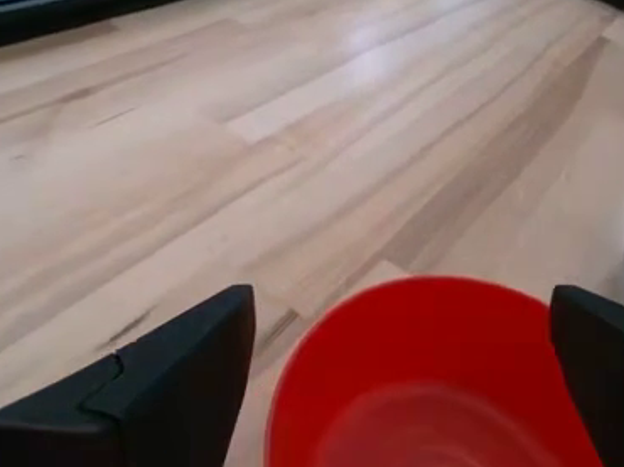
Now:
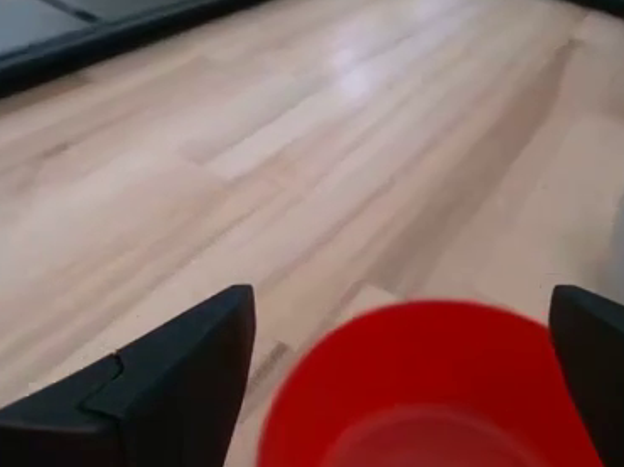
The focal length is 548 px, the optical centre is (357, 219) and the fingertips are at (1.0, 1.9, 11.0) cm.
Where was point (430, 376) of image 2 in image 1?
[439, 354]
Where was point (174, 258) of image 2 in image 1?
[191, 214]
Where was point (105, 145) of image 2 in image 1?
[126, 96]
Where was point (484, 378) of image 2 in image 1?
[493, 358]
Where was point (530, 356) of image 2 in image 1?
[535, 339]
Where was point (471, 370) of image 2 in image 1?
[481, 349]
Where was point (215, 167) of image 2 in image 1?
[236, 128]
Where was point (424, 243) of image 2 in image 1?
[441, 223]
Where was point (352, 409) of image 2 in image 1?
[359, 382]
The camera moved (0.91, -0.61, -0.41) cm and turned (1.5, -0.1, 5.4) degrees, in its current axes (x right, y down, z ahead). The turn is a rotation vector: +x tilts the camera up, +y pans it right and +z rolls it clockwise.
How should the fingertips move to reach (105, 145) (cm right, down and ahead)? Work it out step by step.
Same point in image 1: (126, 96)
Lens distortion: small
Without the rotation = (126, 96) rotated by (-1.5, 0.1, -5.4) degrees = (118, 133)
Shift in x = 118 - 105 = 13 px
Pixels from centre = 118 - 357 = -239 px
Depth = (focal length · move right - pixels from centre · move ahead) / shift = (548 · 0.91 - (-239) · (-0.41)) / 13 = (498.68 - 97.99) / 13 = 400.69 / 13 = 30.8 cm
Right of the camera = (x - centre x) · depth / focal length = (105 - 357) · 30.8 / 548 = -14.2 cm
Down from the camera = (y - centre y) · depth / focal length = (145 - 219) · 30.8 / 548 = -4.2 cm
From the fingertips = (right, down, depth) - fingertips = (-14.2, -4.2, 30.8) - (1.0, 1.9, 11.0) = (-15.2, -6.1, 19.8) cm
Would closing now pinch that exact spot? no
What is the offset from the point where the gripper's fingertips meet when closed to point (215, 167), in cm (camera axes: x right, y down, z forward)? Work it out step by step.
Same point in image 1: (236, 128)
Lens distortion: small
Without the rotation = (236, 128) rotated by (-1.5, 0.1, -5.4) degrees = (230, 154)
Shift in x = 230 - 215 = 15 px
Pixels from centre = 230 - 357 = -127 px
Depth = (focal length · move right - pixels from centre · move ahead) / shift = (548 · 0.91 - (-127) · (-0.41)) / 15 = (498.68 - 52.07) / 15 = 446.61 / 15 = 29.8 cm
Right of the camera = (x - centre x) · depth / focal length = (215 - 357) · 29.8 / 548 = -7.7 cm
Down from the camera = (y - centre y) · depth / focal length = (167 - 219) · 29.8 / 548 = -2.8 cm
From the fingertips = (right, down, depth) - fingertips = (-7.7, -2.8, 29.8) - (1.0, 1.9, 11.0) = (-8.7, -4.7, 18.8) cm
Would closing now pinch that exact spot? no
